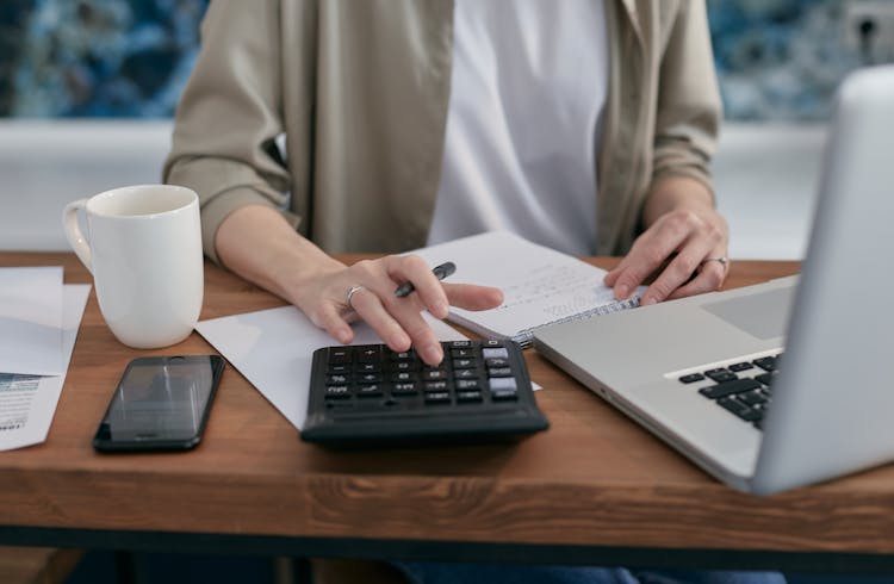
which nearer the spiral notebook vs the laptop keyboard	the laptop keyboard
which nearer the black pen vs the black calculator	the black calculator
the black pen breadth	1.0 centimeters
